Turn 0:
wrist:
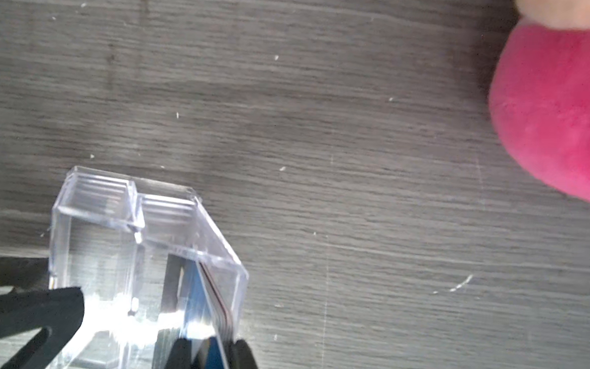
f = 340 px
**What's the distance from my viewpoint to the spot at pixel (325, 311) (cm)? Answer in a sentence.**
The spot at pixel (325, 311) sits about 17.8 centimetres away.

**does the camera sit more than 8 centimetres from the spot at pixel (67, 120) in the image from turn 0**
Yes.

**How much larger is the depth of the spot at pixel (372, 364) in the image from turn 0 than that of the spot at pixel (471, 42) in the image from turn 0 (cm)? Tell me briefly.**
Looks like 2.6 centimetres.

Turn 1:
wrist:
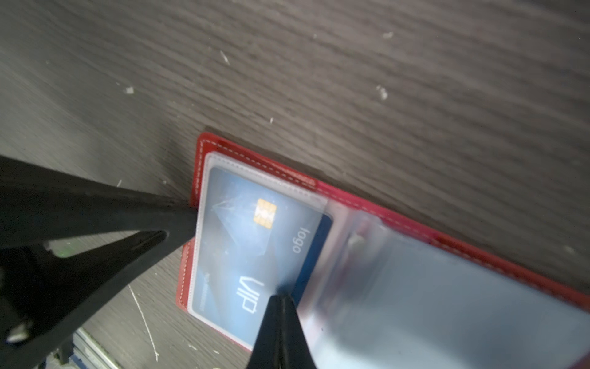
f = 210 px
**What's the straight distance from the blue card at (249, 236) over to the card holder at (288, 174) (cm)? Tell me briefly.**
Straight line: 3.3 centimetres.

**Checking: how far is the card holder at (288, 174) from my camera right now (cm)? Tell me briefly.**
8.4 centimetres from the camera.

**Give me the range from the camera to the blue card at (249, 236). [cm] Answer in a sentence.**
It's roughly 9.4 centimetres from the lens.

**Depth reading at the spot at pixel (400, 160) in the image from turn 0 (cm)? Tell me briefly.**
Somewhere near 16.8 centimetres.

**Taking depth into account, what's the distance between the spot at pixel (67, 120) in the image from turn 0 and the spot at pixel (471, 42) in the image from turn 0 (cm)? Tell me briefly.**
Somewhere around 18.1 centimetres.

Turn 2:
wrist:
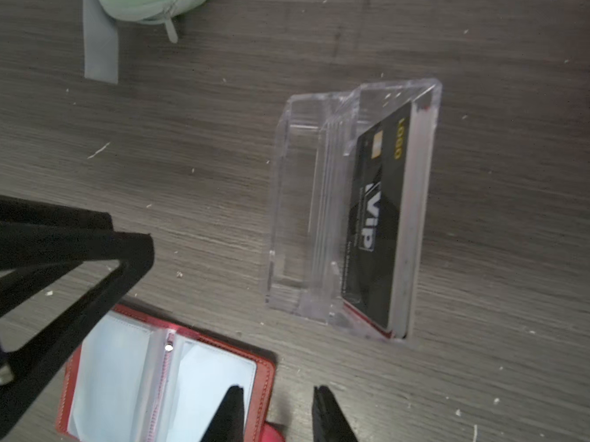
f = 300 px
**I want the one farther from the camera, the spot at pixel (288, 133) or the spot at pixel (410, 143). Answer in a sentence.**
The spot at pixel (288, 133) is further.

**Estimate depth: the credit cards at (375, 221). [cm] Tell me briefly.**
13.7 centimetres, roughly.

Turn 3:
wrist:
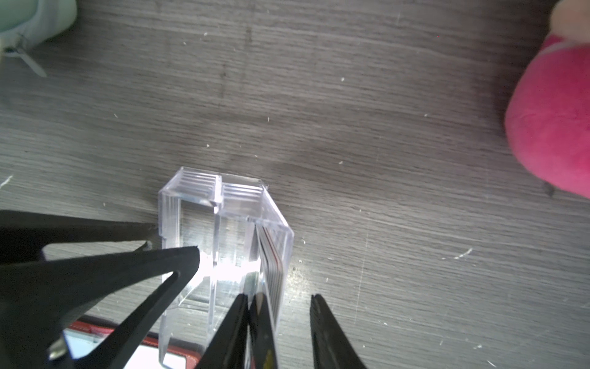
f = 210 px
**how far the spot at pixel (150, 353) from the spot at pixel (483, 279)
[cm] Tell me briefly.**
Roughly 26.1 centimetres in a straight line.

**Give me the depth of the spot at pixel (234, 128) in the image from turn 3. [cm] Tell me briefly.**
About 13.5 centimetres.

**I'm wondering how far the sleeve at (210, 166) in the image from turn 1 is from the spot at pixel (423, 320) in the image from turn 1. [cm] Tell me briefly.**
Around 10.3 centimetres, point to point.

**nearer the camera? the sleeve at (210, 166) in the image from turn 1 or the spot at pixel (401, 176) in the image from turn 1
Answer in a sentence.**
The spot at pixel (401, 176) in the image from turn 1 is the nearer one.

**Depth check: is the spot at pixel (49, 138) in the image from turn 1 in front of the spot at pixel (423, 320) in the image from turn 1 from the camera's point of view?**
No.

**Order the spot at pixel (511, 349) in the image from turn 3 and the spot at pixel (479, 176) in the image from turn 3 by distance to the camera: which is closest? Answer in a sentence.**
The spot at pixel (479, 176) in the image from turn 3 is closer.

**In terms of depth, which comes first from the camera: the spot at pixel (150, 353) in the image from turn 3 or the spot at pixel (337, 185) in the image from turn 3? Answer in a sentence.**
The spot at pixel (337, 185) in the image from turn 3 sits closer.

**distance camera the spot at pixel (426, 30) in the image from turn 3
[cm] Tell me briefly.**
Maybe 11.5 centimetres.

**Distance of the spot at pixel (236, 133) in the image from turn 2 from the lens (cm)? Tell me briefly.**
Approximately 20.4 centimetres.

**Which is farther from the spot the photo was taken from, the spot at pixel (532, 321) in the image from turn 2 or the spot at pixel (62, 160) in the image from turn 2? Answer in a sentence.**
The more distant is the spot at pixel (62, 160) in the image from turn 2.

